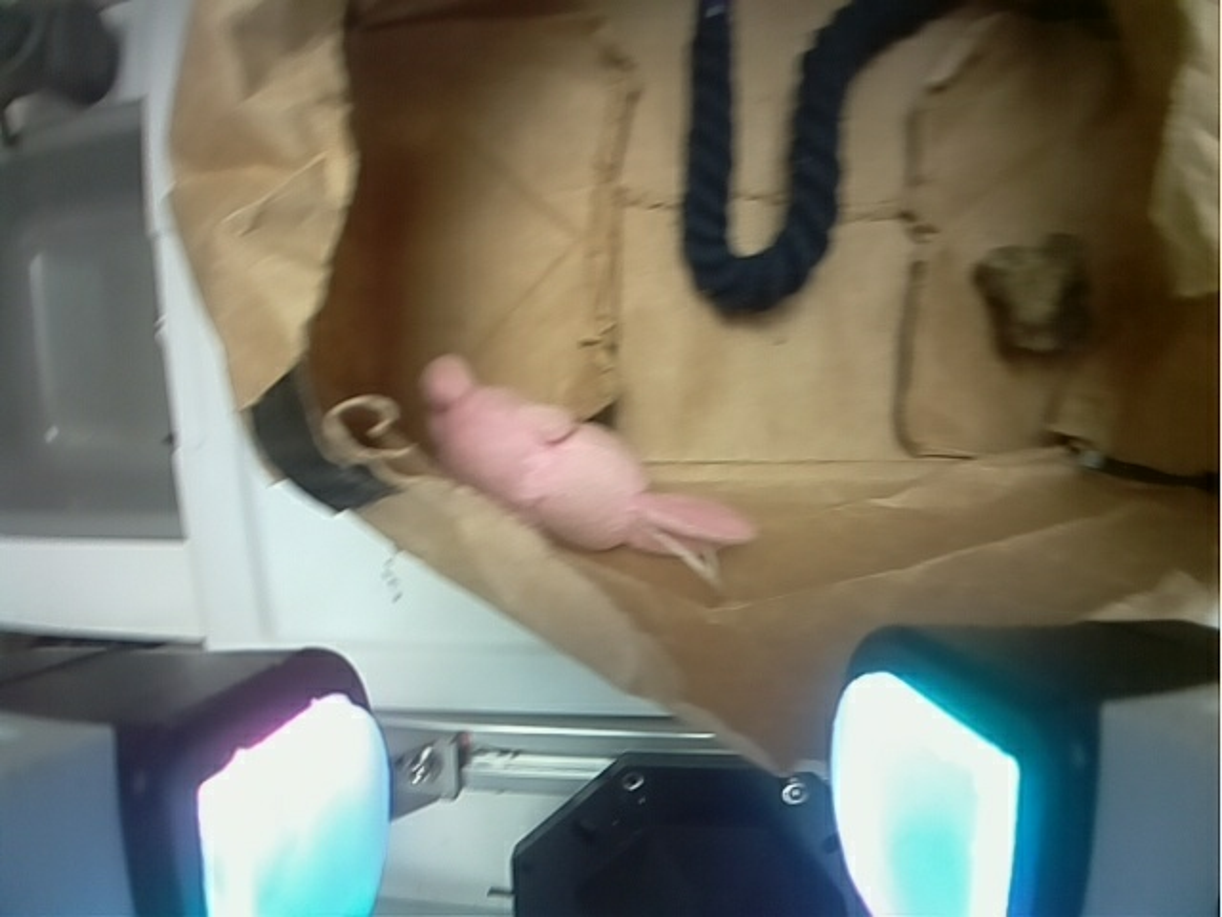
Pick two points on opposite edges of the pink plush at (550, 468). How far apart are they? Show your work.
True size: about 9.6 cm
Edge pixels: (428, 407), (711, 549)
Size in pixels = sqrt((711 - 428)^2 + (549 - 407)^2) = 317 px
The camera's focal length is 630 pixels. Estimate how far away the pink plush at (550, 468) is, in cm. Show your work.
Depth = focal length * true size / size in pixels = 630 * 9.6 / 317 = 19.1 cm
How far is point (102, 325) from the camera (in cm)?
31.8
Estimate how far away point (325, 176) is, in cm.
12.5
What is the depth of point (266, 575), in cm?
24.9
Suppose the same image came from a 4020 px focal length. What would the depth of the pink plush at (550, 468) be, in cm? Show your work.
Depth = focal length * true size / size in pixels = 4020 * 9.6 / 317 = 121.7 cm
